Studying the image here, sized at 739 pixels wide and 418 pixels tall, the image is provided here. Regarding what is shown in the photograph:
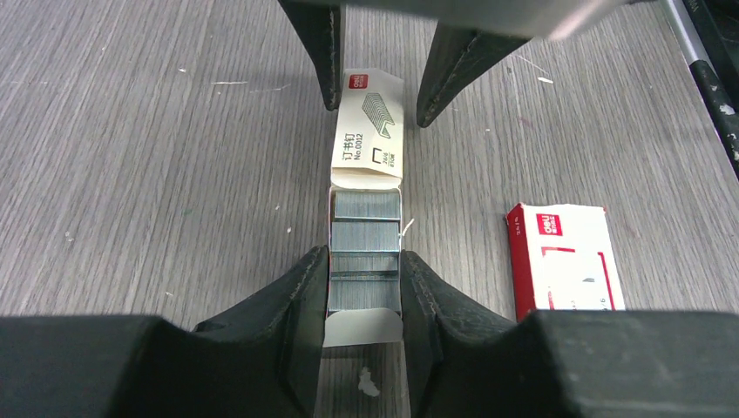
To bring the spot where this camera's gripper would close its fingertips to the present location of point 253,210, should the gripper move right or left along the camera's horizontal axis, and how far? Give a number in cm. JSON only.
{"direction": "left", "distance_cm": 4.7}

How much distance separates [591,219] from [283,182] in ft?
0.43

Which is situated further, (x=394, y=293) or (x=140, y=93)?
(x=140, y=93)

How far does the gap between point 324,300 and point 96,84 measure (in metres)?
0.15

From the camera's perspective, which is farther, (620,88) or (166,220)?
(620,88)

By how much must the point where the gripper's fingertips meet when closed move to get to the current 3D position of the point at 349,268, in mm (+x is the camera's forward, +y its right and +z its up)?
(-9, -5, -3)

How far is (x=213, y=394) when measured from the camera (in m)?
0.05

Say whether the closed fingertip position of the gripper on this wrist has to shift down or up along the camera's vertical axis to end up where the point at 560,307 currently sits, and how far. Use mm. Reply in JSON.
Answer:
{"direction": "down", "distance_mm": 18}

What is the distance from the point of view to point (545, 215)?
0.16 m

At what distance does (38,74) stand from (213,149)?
94 mm

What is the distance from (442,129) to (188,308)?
139 mm

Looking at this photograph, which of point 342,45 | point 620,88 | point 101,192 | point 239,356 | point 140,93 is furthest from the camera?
point 620,88

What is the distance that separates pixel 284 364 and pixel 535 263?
11.1cm

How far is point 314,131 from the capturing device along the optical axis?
18.0 centimetres

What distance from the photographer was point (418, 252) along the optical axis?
16.0cm

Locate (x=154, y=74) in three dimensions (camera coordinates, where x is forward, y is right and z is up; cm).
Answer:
(18.4, -10.6, 6.8)

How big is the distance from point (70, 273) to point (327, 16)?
134mm

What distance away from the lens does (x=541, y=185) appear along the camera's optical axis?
0.18 metres

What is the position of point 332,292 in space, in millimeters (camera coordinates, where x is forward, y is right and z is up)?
(136, -13, -29)

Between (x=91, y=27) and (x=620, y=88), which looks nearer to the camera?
(x=91, y=27)

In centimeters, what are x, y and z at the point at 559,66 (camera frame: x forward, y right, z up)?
(21.7, 11.1, 8.4)

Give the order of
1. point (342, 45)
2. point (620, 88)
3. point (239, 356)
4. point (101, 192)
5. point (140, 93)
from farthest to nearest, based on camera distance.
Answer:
point (620, 88) > point (140, 93) > point (101, 192) > point (342, 45) > point (239, 356)

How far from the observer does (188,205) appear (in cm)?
15.8

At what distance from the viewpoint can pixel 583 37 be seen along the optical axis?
9.03 inches

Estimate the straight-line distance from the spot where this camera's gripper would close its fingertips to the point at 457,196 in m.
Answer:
0.06

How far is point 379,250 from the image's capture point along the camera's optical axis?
144 mm

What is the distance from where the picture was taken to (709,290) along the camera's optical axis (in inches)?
6.57
